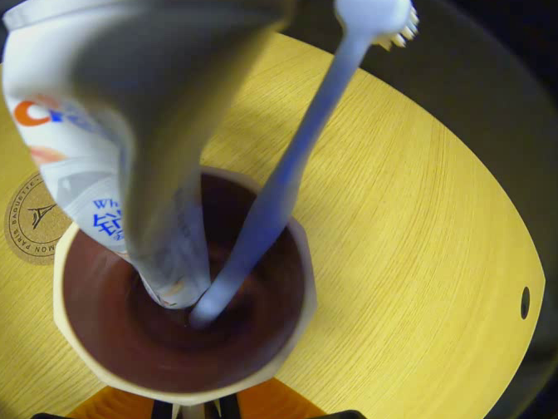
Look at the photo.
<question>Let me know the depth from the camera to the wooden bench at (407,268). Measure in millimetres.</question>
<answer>201 mm</answer>
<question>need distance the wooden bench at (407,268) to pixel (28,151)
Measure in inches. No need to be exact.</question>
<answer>14 in</answer>
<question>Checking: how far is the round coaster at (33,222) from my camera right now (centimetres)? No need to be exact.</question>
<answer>14 cm</answer>
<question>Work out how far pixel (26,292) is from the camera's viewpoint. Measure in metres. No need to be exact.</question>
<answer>0.12 m</answer>
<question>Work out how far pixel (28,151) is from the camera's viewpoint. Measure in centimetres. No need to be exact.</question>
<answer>16 cm</answer>
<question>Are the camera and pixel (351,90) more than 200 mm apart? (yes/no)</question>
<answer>Yes</answer>
